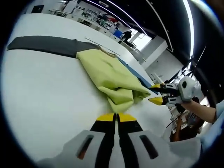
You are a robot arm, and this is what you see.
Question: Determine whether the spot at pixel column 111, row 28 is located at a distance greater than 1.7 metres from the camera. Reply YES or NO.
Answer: YES.

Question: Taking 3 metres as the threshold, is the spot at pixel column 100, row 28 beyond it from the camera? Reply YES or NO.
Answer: NO.

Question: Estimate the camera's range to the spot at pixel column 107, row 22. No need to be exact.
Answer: About 4.6 metres.

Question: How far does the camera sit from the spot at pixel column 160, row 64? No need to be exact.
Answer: About 4.3 metres.

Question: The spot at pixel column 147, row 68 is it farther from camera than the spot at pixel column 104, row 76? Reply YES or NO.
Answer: YES.

